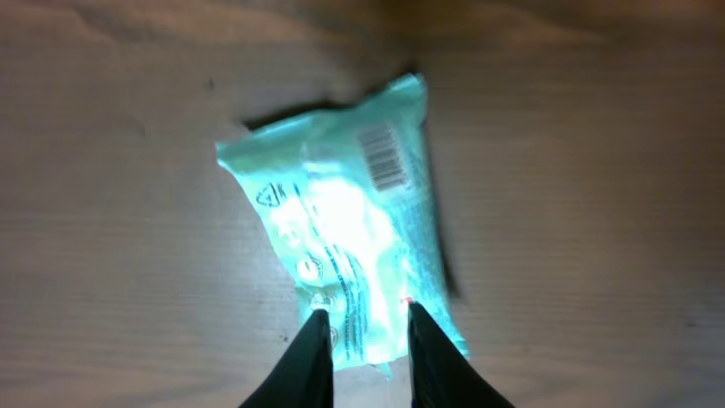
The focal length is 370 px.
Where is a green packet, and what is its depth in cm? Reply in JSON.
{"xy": [329, 169], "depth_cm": 14.4}
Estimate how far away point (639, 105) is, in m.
0.160
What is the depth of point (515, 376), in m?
0.217
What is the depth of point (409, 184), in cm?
15.2
